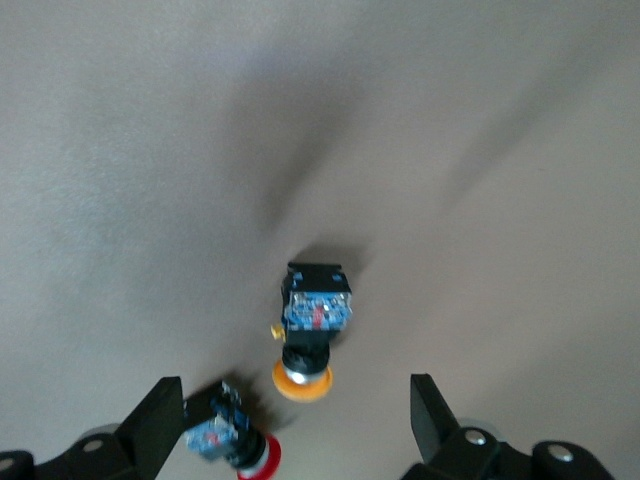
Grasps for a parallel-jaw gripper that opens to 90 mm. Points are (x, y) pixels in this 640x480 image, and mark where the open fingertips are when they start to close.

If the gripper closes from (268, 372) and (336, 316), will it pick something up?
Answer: No

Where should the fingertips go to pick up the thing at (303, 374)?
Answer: [[238, 294], [376, 307]]

